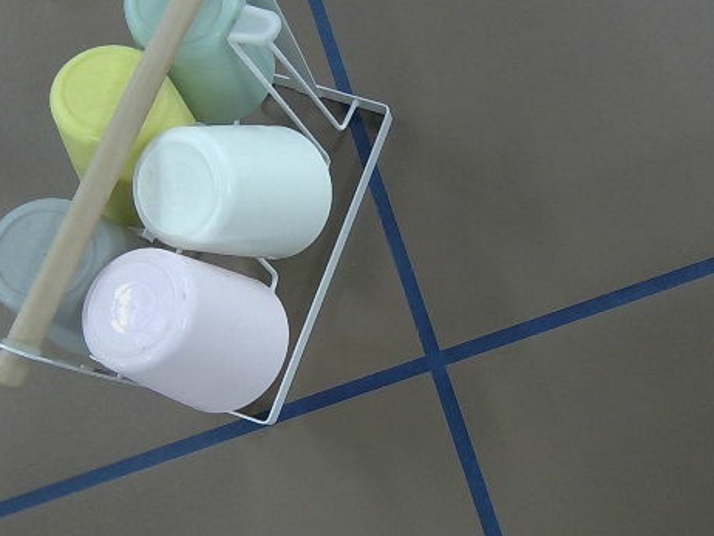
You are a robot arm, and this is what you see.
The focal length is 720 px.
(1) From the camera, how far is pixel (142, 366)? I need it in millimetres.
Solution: 316 millimetres
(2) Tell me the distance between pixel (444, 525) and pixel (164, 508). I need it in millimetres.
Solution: 176 millimetres
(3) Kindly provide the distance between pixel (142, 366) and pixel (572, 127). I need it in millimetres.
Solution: 315 millimetres
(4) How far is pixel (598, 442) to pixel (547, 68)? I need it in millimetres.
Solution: 251 millimetres
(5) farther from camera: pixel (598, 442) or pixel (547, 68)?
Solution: pixel (547, 68)
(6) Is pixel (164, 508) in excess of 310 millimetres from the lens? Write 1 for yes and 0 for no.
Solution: 1
